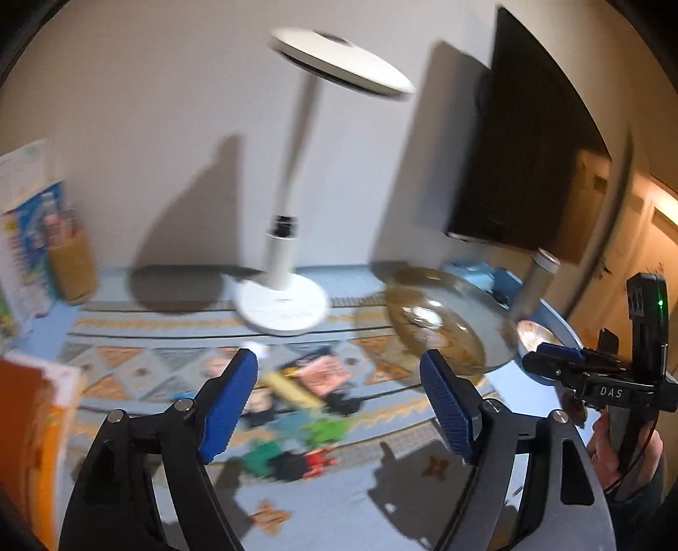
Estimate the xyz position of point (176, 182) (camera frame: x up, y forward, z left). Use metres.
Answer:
(0.170, 0.355, 0.270)

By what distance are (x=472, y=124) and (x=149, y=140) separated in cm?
63.5

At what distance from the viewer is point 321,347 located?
38.3cm

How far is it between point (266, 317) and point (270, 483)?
0.792 ft

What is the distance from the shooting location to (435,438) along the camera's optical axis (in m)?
0.278

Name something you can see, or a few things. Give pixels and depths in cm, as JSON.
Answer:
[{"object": "white desk lamp", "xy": [281, 305], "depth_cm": 41.7}, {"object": "small toy figures", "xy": [296, 424], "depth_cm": 25.6}]

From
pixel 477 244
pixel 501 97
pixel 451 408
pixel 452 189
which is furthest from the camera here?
pixel 477 244

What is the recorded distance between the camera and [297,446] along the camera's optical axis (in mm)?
247

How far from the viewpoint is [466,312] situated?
0.516m

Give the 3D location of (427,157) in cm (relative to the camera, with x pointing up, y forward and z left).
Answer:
(25.8, 46.6, -18.7)

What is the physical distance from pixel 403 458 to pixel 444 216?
20.31 inches

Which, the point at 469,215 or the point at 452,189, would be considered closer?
the point at 469,215

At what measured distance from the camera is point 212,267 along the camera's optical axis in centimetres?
46.7

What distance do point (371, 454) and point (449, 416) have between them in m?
0.232

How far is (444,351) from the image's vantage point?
1.385 ft

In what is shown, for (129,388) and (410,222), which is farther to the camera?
(410,222)

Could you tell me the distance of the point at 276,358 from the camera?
1.136 feet

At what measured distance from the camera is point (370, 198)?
48.9cm
